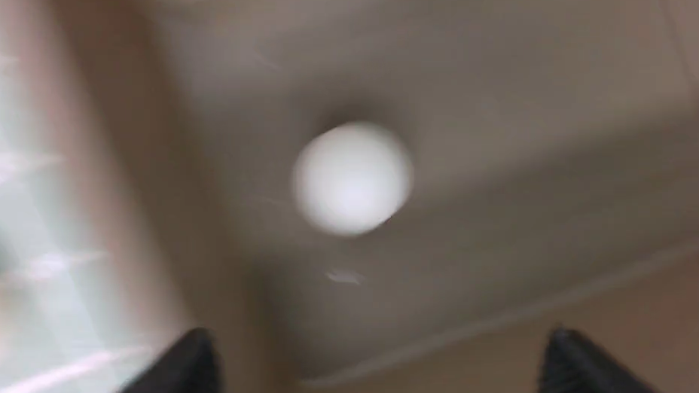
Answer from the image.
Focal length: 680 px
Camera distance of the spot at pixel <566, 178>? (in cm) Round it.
29 centimetres
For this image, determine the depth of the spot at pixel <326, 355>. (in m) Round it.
0.28 metres
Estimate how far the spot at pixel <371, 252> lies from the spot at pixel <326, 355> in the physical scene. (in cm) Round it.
5 centimetres
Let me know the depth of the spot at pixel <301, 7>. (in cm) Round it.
28 centimetres
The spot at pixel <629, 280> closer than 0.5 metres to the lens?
yes
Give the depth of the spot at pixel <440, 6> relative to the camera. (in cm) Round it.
28 centimetres
